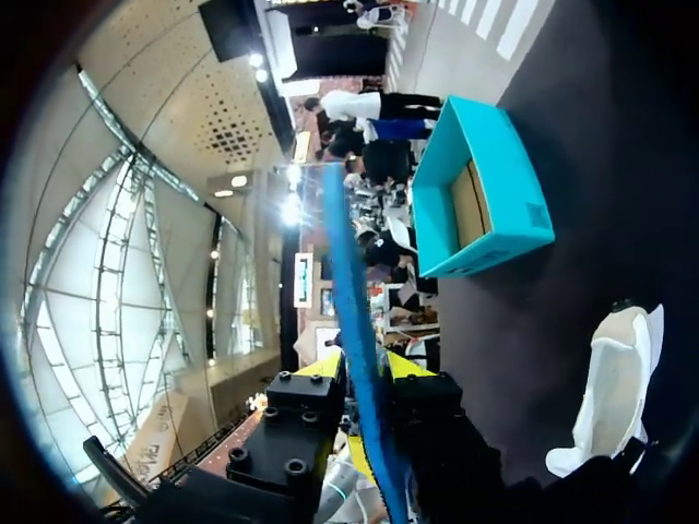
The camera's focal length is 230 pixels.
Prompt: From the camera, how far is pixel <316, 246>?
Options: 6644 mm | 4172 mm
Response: 6644 mm

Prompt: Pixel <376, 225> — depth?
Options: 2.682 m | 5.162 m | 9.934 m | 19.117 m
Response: 5.162 m

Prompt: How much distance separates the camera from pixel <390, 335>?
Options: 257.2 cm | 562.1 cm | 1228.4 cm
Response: 257.2 cm

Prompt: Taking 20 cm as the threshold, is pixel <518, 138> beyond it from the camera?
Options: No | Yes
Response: Yes

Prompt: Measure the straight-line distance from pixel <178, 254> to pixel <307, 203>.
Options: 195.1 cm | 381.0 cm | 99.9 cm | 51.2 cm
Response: 381.0 cm

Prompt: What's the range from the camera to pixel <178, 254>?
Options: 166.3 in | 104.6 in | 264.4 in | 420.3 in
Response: 166.3 in

